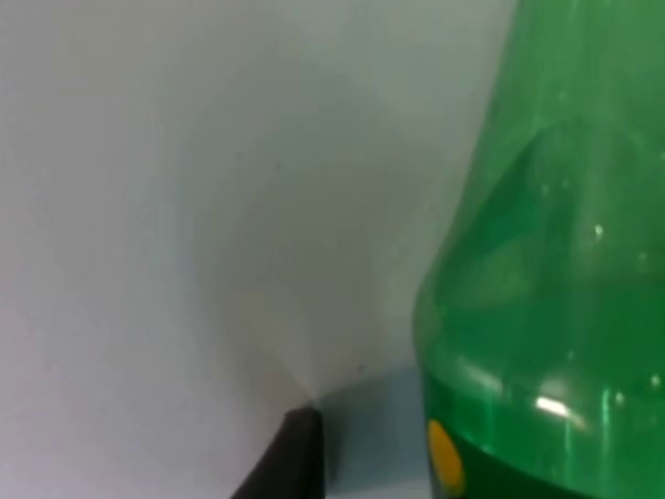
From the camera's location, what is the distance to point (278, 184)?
10.7 cm

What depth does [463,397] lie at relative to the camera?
0.12m

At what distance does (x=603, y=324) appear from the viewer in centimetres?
11.3

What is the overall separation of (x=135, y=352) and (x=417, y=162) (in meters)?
0.06

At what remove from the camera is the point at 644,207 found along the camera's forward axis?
0.11 metres

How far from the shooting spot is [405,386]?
121mm

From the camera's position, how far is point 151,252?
4.19 inches

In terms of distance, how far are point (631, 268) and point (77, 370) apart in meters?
0.09

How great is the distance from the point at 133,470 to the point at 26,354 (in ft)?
0.09

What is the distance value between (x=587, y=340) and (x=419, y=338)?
0.092ft

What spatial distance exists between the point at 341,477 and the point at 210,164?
0.201 ft

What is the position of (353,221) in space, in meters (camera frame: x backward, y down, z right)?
(-0.111, -0.005, 0.003)

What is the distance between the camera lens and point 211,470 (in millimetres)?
118

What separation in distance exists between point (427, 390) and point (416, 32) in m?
0.06

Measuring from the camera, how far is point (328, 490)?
124 millimetres

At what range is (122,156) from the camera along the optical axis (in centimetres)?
10.2

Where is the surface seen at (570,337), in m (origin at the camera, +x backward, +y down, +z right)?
(-0.114, 0.015, 0.040)

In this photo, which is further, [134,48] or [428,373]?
[428,373]

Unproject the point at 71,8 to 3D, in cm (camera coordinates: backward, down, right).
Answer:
(-9.6, -3.3, -3.6)
